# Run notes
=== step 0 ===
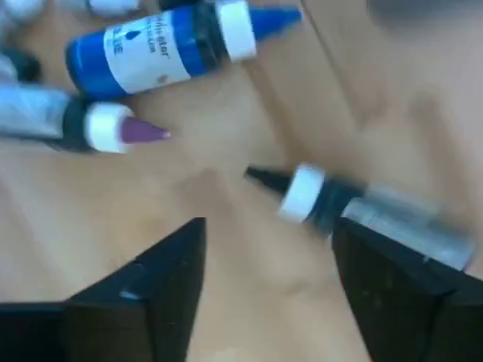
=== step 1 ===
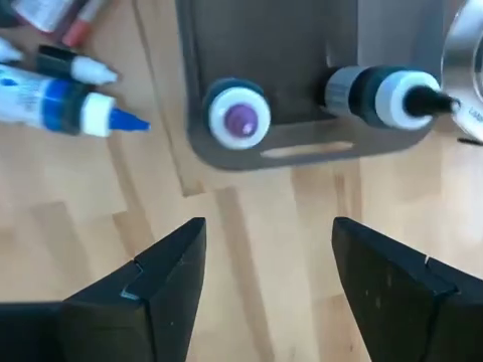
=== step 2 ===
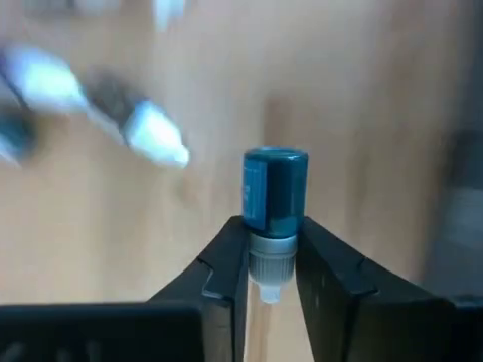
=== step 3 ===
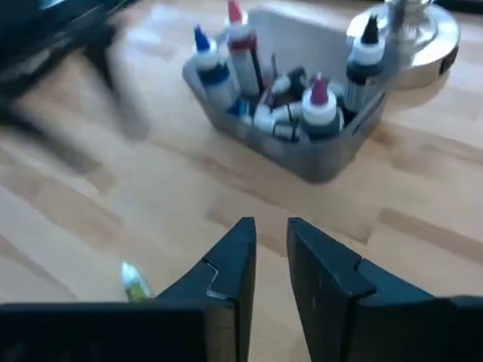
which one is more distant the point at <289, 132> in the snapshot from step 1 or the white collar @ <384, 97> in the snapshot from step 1 the point at <289, 132> in the snapshot from step 1
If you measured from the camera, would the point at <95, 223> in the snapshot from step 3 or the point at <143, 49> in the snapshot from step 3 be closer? the point at <95, 223> in the snapshot from step 3
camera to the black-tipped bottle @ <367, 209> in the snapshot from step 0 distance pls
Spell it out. nineteen centimetres
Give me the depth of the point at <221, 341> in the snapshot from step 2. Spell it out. five centimetres
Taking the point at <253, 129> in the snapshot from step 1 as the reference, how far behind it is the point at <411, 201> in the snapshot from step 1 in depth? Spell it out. fifteen centimetres
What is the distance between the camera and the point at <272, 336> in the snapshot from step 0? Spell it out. twenty-one centimetres
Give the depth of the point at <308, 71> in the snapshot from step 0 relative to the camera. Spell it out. eighteen centimetres
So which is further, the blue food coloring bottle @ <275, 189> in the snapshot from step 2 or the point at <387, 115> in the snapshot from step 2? the point at <387, 115> in the snapshot from step 2
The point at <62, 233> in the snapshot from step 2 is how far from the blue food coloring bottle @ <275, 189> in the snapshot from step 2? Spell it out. twelve centimetres
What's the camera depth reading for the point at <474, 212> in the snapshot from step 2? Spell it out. fifteen centimetres
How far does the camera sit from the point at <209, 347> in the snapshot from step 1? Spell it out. thirty-one centimetres
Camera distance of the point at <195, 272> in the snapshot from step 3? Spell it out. seven centimetres
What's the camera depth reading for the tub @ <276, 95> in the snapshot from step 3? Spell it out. forty centimetres
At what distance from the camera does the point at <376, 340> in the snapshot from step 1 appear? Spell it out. eight centimetres
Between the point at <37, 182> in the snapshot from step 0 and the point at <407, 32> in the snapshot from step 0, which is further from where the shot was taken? the point at <37, 182> in the snapshot from step 0
